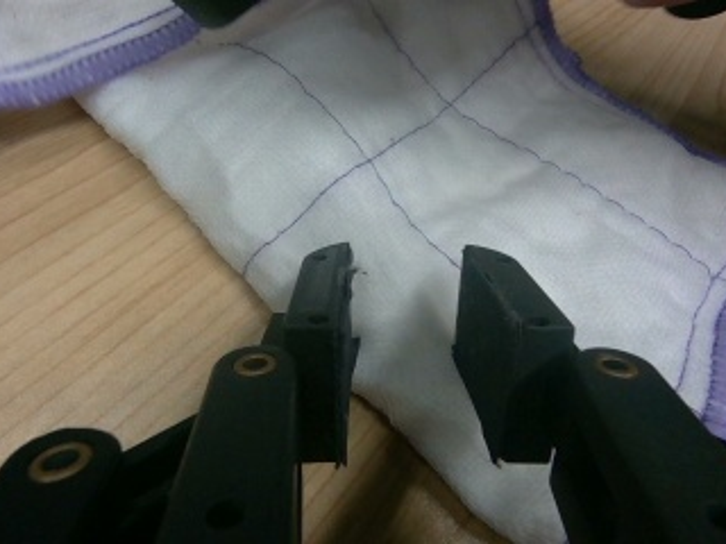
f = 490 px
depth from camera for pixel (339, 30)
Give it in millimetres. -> 152 mm.
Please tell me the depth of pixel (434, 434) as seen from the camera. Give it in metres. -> 0.102 m.
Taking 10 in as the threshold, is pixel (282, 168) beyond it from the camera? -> No.
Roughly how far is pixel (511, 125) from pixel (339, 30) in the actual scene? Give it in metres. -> 0.062 m.
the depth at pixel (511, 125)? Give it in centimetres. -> 15.7 cm.
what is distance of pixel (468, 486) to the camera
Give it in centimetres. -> 9.9 cm.
